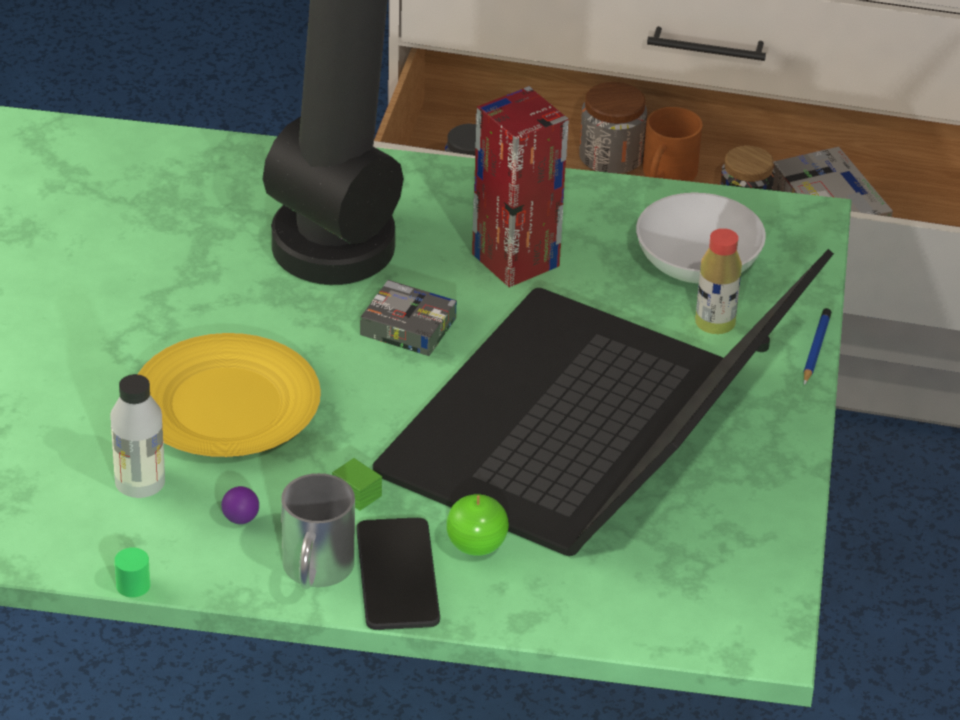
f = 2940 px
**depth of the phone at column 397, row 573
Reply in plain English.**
The phone at column 397, row 573 appears at a camera distance of 2.84 metres.

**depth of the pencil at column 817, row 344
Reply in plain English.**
The pencil at column 817, row 344 appears at a camera distance of 3.12 metres.

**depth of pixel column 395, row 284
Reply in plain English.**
Pixel column 395, row 284 appears at a camera distance of 3.15 metres.

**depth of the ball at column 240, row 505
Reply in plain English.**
The ball at column 240, row 505 appears at a camera distance of 2.87 metres.

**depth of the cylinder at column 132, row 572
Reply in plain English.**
The cylinder at column 132, row 572 appears at a camera distance of 2.80 metres.

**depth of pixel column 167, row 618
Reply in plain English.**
Pixel column 167, row 618 appears at a camera distance of 2.82 metres.

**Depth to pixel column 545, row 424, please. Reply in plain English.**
Relative to the camera, pixel column 545, row 424 sits at a depth of 3.01 metres.

